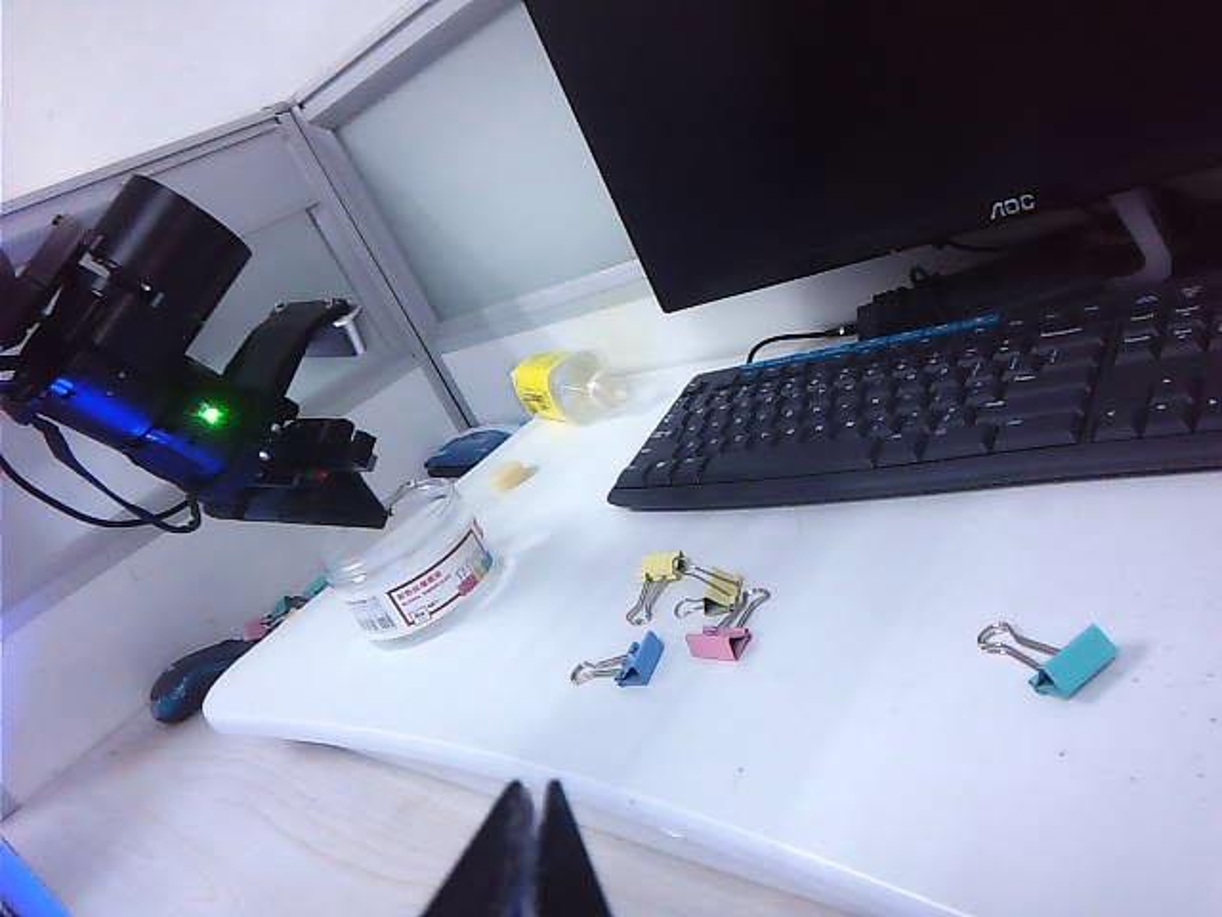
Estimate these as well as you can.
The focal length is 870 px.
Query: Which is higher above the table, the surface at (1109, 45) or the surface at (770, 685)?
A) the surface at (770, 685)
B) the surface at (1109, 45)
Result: B
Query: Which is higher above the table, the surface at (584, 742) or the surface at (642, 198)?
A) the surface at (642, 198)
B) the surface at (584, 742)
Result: A
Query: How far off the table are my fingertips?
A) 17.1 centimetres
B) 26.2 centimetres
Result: A
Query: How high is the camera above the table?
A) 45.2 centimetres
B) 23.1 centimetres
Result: B
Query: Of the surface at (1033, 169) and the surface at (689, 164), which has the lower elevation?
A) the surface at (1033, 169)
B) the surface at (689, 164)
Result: A
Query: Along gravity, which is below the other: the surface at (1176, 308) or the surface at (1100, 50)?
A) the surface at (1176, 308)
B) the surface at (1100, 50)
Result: A
